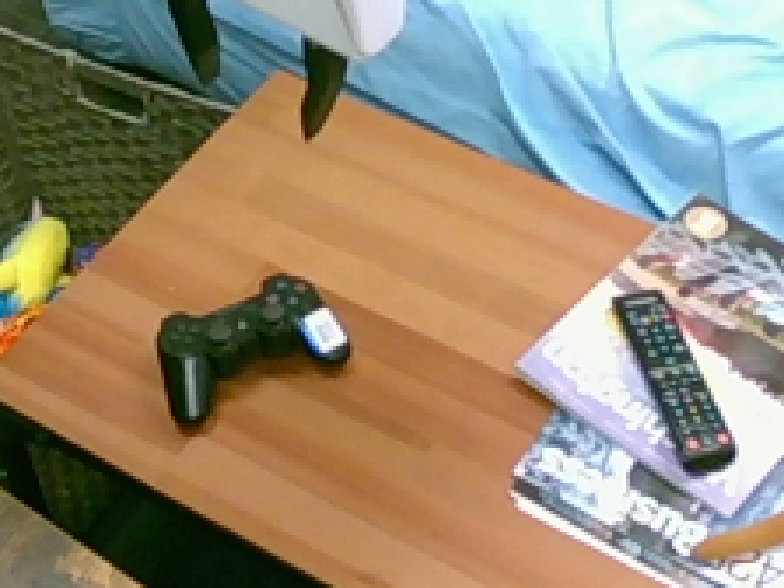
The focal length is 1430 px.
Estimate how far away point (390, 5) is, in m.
0.805
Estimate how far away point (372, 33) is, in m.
0.802
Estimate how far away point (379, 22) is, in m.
0.804
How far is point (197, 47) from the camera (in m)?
0.929
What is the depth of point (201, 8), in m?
0.904
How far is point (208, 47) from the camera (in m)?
0.931
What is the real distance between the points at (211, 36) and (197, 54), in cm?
1.6
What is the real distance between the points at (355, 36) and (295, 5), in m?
0.043
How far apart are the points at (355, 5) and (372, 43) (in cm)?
3.0
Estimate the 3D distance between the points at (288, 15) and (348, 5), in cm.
5.5
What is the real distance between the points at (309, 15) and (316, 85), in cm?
6.3
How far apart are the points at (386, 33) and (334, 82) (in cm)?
8.4
